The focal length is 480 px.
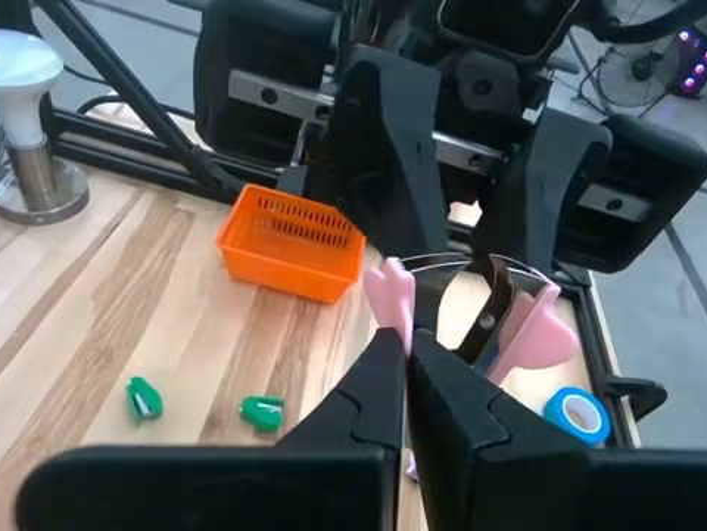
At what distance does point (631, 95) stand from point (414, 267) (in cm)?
409.1

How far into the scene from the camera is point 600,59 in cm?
350.1

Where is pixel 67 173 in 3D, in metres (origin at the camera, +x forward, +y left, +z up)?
(0.566, 0.339, 0.109)

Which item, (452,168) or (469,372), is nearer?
(469,372)

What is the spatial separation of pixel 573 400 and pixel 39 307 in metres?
0.547

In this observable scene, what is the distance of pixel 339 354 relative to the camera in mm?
502

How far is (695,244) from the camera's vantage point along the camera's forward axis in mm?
2514

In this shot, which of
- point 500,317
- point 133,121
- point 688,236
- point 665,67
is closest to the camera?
point 500,317

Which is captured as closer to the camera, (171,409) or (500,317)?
(500,317)

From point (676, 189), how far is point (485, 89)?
0.268 ft

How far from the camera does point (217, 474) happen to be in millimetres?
35

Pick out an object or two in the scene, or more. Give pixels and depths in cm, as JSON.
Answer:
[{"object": "remover", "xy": [389, 292], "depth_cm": 11.5}]

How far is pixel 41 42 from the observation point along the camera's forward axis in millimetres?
463

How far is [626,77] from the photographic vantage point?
3.436m

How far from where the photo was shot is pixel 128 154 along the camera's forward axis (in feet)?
2.049

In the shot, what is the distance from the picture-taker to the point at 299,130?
0.604ft

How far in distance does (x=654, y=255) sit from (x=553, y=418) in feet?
7.403

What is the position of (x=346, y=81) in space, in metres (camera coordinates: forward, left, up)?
(0.152, 0.002, 0.058)
